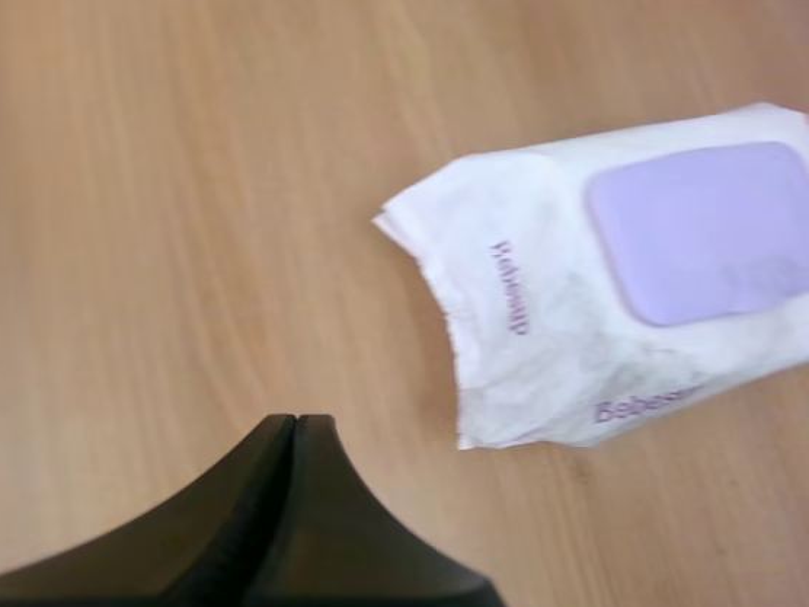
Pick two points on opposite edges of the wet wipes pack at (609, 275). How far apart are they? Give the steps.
Actual span ≈ 12.1 cm
Opposite edges: (585, 137), (637, 425)
Span in pixels = √((637 - 585)² + (425 - 137)²) = 293 px
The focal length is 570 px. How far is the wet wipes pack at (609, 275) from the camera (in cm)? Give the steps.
Distance = focal length × actual span / span in pixels = 570 × 12.1 / 293 = 23.5 cm
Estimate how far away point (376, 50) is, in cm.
30.5
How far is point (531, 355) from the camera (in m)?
0.228
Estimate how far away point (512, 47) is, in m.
0.321
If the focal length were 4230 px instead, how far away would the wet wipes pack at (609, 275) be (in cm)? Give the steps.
Distance = focal length × actual span / span in pixels = 4230 × 12.1 / 293 = 174.7 cm
